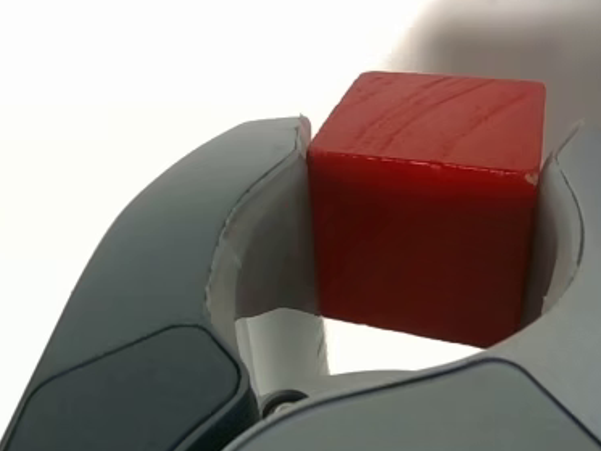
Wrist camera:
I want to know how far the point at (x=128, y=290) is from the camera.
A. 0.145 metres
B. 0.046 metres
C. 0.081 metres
C. 0.081 metres
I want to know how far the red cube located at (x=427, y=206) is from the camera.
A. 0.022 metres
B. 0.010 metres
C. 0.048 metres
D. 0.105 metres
D. 0.105 metres
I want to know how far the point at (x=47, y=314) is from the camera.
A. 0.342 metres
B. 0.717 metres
A. 0.342 metres
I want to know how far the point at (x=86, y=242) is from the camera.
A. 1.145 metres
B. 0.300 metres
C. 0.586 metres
B. 0.300 metres
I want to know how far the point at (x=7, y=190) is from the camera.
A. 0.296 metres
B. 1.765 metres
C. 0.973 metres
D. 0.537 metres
A. 0.296 metres
